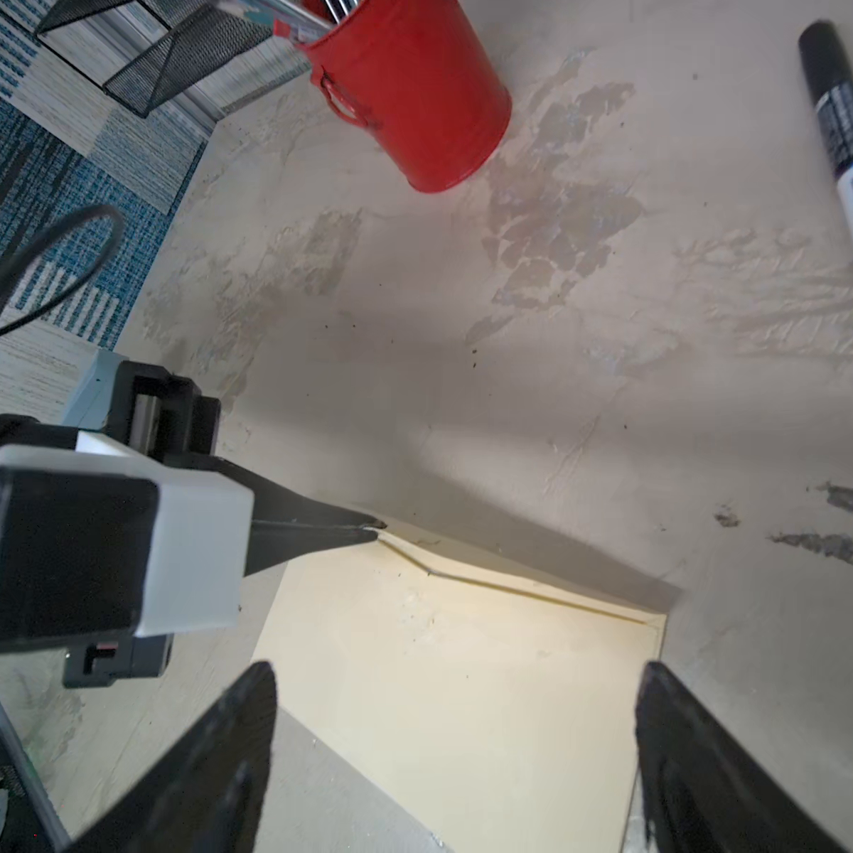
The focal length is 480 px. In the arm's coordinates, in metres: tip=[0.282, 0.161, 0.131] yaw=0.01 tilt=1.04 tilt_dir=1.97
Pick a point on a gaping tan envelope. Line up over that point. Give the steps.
Gaping tan envelope: at (462, 677)
Spot straight below the gripper: (630, 690)
Gap right in the image ≈ -0.077 m
Gap up in the image ≈ 0.005 m
Image right, in the arm's axes = (cos(yaw), sin(yaw)) = (cos(0.01), sin(0.01)) = (1.000, 0.010)
Image up, in the arm's axes = (-sin(yaw), cos(yaw)) = (-0.010, 1.000)
Move = gap right × image right + gap up × image up = -0.077 × (1.000, 0.010) + 0.005 × (-0.010, 1.000) = (-0.077, 0.004) m
New position = tip + move = (0.282, 0.161) + (-0.077, 0.004) = (0.205, 0.165) m
Length of the move = √((-0.077)² + 0.004²) = 0.077 m
Lined up before the move (within 0.02 m)? 0.077 ≥ 0.02, so no
